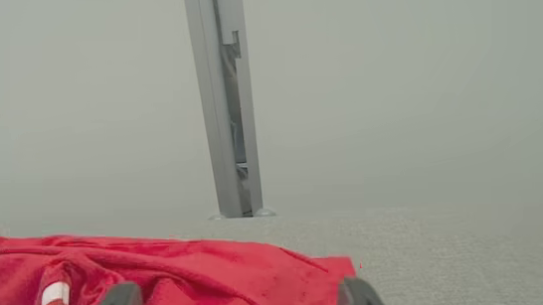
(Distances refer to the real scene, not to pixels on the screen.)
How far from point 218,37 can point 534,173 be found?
462 millimetres

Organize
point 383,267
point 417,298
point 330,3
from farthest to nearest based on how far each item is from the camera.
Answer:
point 330,3
point 383,267
point 417,298

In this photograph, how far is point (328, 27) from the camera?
2.164ft

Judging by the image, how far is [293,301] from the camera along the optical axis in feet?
0.836

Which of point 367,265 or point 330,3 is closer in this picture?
point 367,265

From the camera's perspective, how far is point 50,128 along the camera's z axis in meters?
0.692

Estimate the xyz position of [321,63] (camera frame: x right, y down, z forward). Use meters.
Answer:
(0.062, -0.112, 0.670)

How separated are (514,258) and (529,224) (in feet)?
0.204

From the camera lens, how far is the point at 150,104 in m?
0.684

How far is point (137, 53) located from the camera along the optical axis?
66.9 centimetres

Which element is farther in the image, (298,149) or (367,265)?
(298,149)

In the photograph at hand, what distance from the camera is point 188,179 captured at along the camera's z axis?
2.332ft

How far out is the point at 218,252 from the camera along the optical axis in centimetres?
27.2

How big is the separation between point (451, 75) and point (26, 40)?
1.816ft

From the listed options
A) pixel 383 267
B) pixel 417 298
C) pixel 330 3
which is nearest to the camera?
pixel 417 298

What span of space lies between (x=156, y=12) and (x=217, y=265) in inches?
19.06

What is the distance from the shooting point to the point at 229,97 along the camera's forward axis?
69.2cm

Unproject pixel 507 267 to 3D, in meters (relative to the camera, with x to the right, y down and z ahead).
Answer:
(0.153, 0.075, 0.322)

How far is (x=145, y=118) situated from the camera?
0.688 metres

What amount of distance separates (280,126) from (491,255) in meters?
0.397

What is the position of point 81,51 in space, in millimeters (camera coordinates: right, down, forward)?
(-254, -133, 667)

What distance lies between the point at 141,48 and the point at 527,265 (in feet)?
1.725

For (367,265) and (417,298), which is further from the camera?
(367,265)
